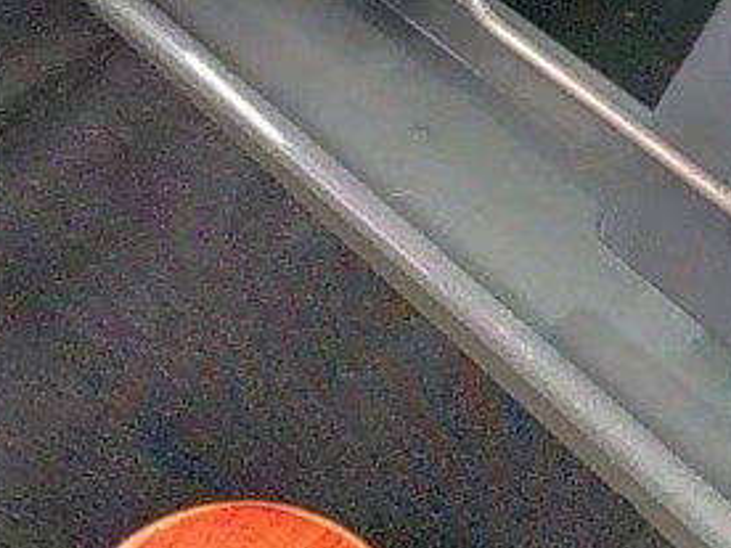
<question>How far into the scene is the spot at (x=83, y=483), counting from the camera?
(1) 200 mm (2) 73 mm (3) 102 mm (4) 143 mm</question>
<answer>1</answer>
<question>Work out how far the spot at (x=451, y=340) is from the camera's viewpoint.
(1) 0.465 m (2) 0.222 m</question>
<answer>2</answer>
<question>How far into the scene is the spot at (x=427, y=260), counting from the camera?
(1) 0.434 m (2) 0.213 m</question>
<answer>2</answer>
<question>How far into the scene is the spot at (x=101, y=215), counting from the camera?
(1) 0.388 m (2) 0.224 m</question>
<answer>2</answer>
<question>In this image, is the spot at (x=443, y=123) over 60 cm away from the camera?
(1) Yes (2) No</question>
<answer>2</answer>
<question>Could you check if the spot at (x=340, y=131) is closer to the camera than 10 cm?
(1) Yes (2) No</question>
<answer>2</answer>
